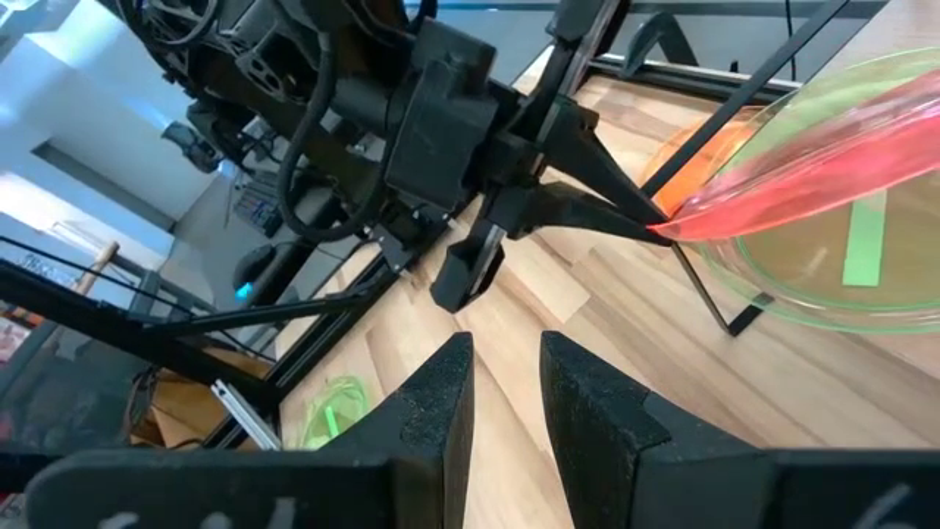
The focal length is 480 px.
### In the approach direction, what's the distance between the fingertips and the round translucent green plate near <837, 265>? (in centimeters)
10.3 centimeters.

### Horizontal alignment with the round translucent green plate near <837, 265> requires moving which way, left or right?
Right.

